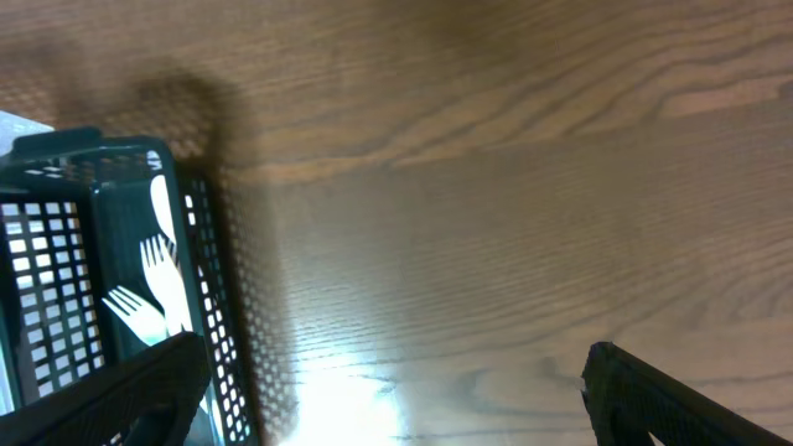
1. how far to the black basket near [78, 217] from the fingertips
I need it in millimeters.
332
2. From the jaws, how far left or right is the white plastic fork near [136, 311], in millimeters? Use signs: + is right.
-207
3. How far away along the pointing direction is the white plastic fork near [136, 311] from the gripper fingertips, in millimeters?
188
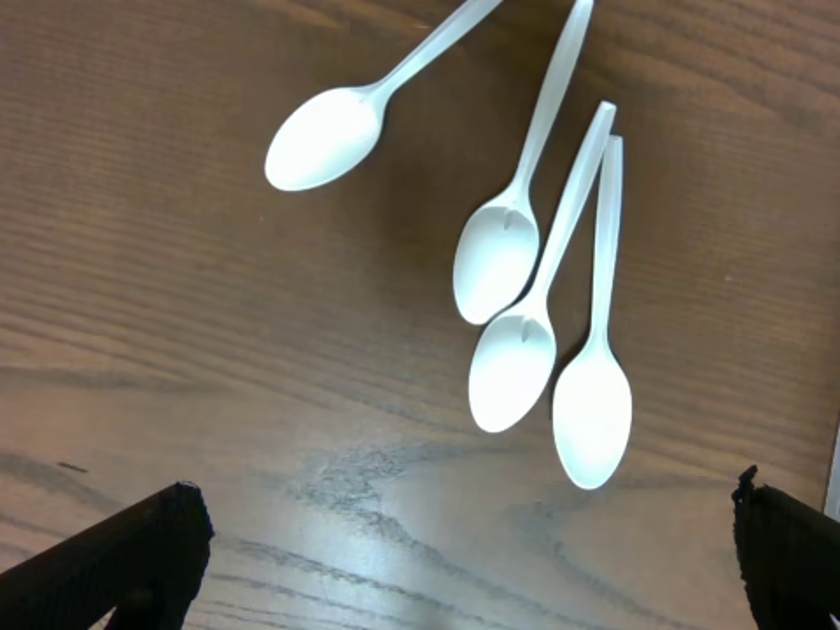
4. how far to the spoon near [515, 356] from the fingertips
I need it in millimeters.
178
